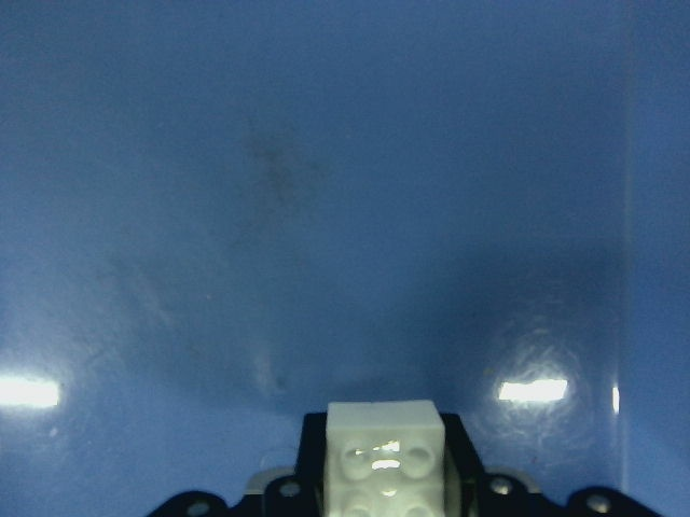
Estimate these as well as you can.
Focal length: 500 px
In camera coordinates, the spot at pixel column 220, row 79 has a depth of 0.148 metres.
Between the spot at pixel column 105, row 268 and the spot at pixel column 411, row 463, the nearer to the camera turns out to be the spot at pixel column 411, row 463.
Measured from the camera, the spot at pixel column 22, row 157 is 0.151 metres away.
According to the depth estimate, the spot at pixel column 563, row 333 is 0.155 metres from the camera.
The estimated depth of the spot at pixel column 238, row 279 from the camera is 0.155 metres.
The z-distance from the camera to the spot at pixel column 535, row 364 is 0.156 metres.
